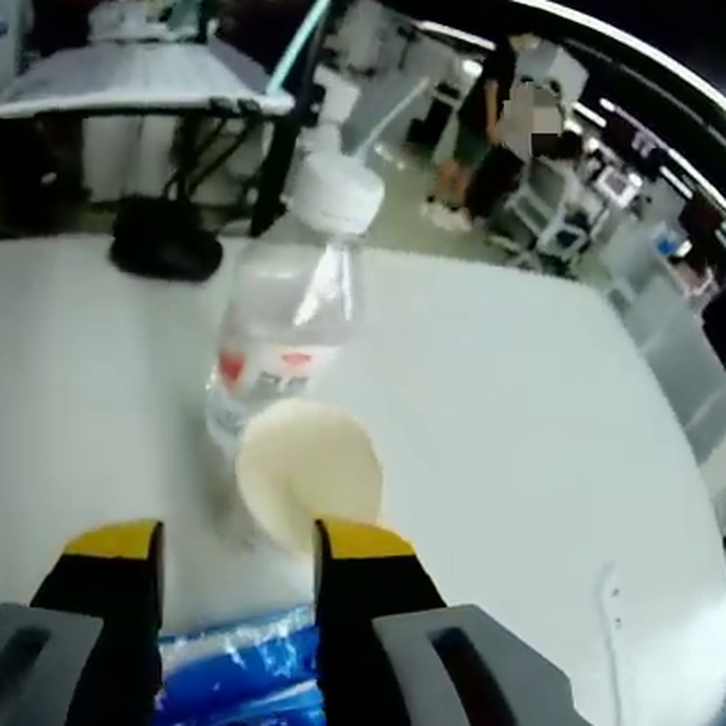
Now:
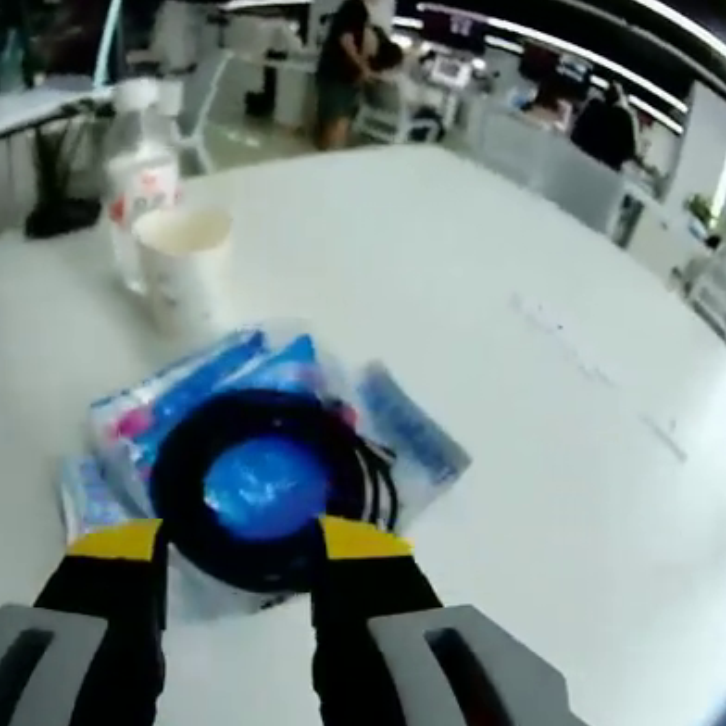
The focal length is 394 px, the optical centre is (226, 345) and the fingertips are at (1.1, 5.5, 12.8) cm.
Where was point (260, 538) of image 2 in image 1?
out of view
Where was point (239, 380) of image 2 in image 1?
[265, 708]
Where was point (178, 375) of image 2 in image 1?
[213, 646]
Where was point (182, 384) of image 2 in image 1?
[212, 665]
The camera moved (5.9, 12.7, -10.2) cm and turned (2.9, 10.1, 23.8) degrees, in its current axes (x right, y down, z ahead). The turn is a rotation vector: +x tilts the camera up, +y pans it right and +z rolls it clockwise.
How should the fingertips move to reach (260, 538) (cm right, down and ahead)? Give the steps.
Match in image 1: out of view, so can't triangulate
Depth by eye ≈ 17.1 cm
Right of the camera ≈ 1.6 cm
Down from the camera ≈ 9.2 cm
From the fingertips = (right, down, depth) - fingertips = (1.6, 9.2, 17.1) - (1.1, 5.5, 12.8) = (0.5, 3.7, 4.3) cm
Between the fingers? no
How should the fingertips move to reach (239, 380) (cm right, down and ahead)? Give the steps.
Match in image 1: (265, 708)
Lens distortion: too large to triangulate
Depth by eye ≈ 21.7 cm
Right of the camera = (x - centre x) · depth / focal length = (239 - 226) · 21.7 / 394 = 0.7 cm
Down from the camera = (y - centre y) · depth / focal length = (380 - 345) · 21.7 / 394 = 1.9 cm
From the fingertips = (right, down, depth) - fingertips = (0.7, 1.9, 21.7) - (1.1, 5.5, 12.8) = (-0.4, -3.6, 8.9) cm
Between the fingers? no
